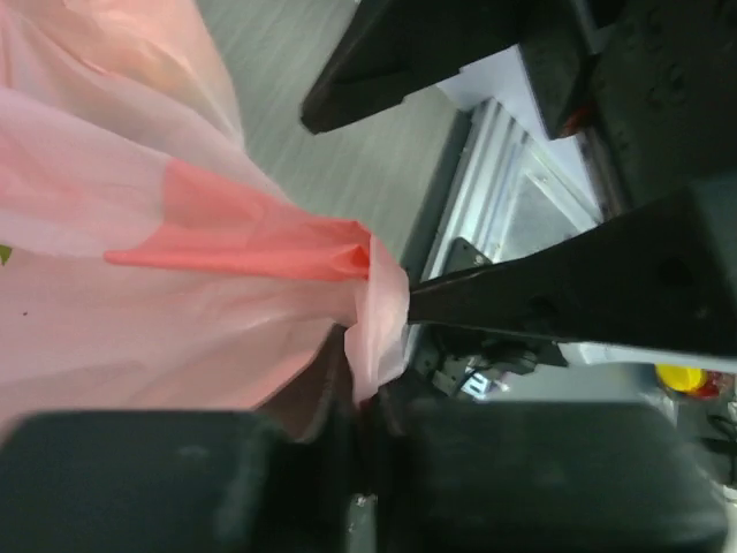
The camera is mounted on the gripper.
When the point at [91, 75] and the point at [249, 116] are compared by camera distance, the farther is the point at [249, 116].
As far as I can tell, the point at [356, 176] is 44.4 cm from the camera.
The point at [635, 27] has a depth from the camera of 8.2 cm.
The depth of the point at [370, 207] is 44.9 cm.
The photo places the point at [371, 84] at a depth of 15.4 cm.
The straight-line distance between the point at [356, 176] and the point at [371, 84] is 29.3 cm.
